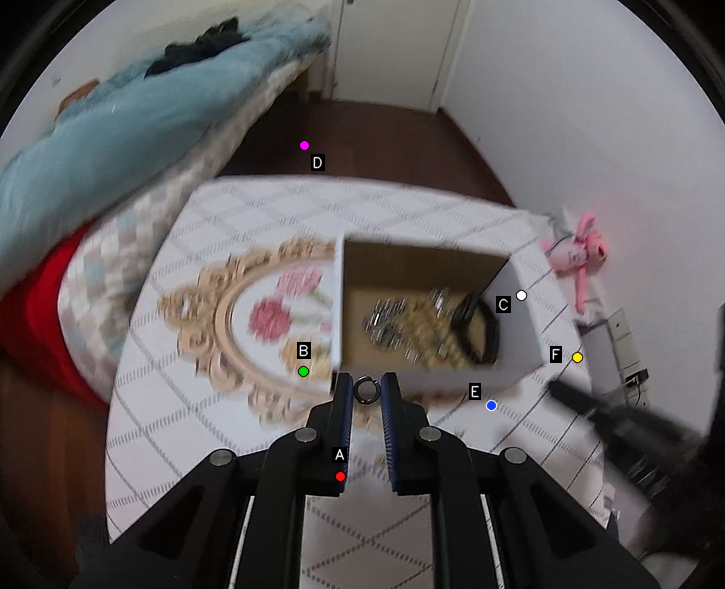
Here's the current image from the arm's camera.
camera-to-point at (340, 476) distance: 64 millimeters
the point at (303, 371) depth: 236 millimeters
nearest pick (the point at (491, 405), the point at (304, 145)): the point at (491, 405)
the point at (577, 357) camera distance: 284 millimeters
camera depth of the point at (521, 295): 233 millimeters
